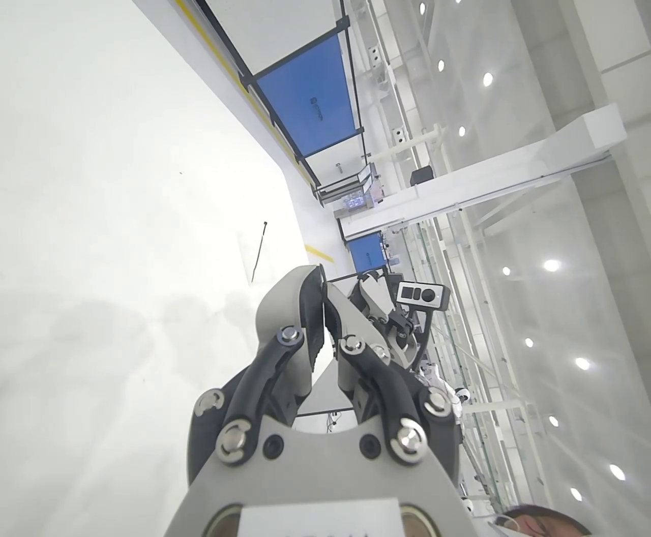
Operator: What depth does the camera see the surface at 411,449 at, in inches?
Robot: 2.2 in
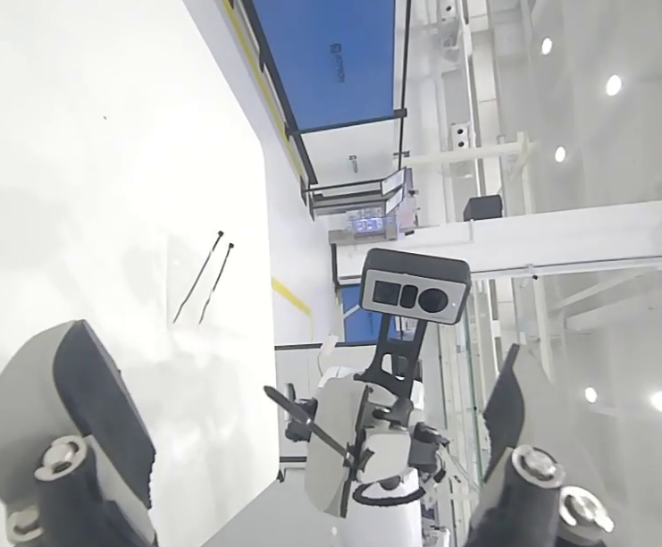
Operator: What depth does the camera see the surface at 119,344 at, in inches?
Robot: 11.7 in
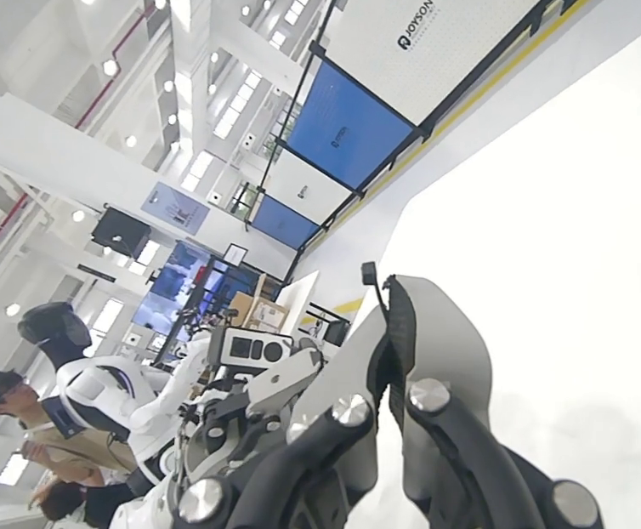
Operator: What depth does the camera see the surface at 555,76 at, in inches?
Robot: 67.9 in
